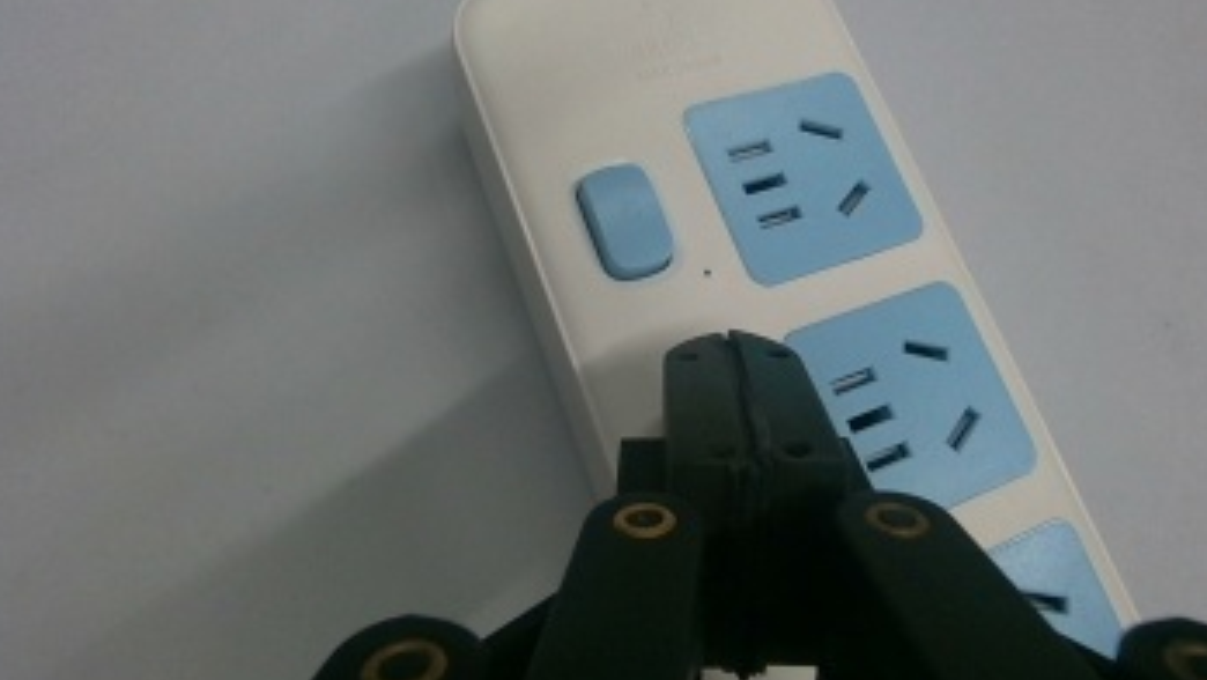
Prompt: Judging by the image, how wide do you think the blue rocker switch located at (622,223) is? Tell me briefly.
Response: Best guess: 1.2 cm.

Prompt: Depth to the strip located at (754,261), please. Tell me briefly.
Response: I'd estimate 12.3 cm.

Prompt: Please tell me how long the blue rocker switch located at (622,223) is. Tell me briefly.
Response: Around 1.9 cm long.

